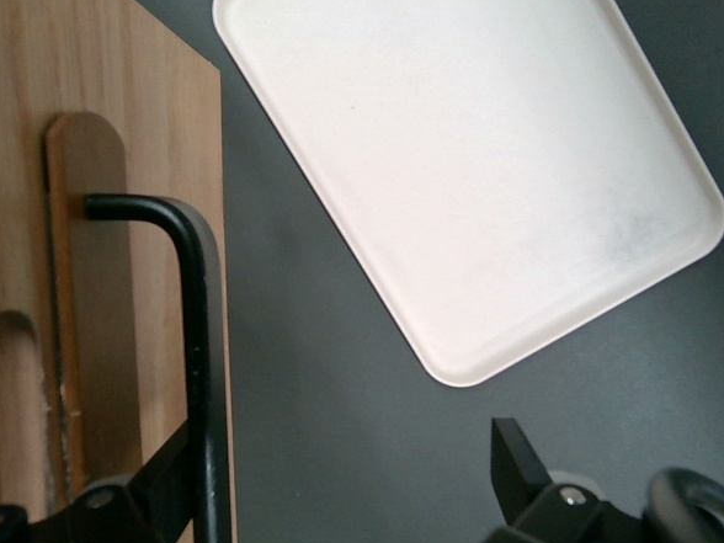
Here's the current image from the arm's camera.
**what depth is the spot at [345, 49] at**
about 37.2 cm

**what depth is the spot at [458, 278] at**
about 38.9 cm

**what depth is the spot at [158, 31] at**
about 19.0 cm

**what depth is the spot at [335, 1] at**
about 36.8 cm

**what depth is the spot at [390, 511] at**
about 42.4 cm

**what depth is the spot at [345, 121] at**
about 37.9 cm

